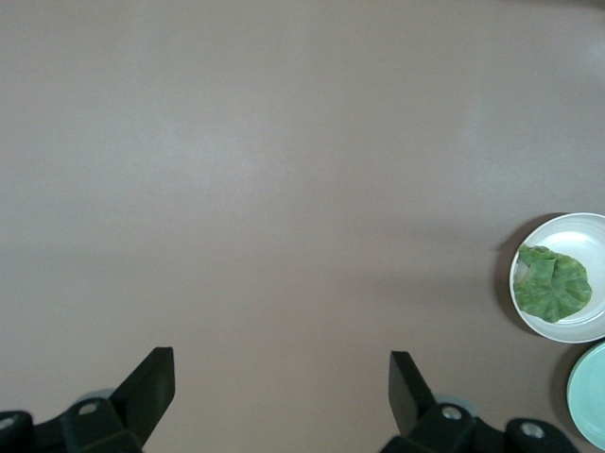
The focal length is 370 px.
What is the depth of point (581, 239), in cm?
55.0
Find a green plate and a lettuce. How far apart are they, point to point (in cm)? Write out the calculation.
Green plate: at (587, 379), depth ≈ 57.5 cm
Lettuce: at (553, 292), depth ≈ 55.0 cm
Offset in the image plane ≈ 15.9 cm
Depth offset = 57.5 − 55.0 = 2.5 cm
Distance = √(offset in the image plane² + depth offset²) = √(15.9² + 2.5²) = 16.1 cm
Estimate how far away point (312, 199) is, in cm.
57.0
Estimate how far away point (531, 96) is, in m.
0.539
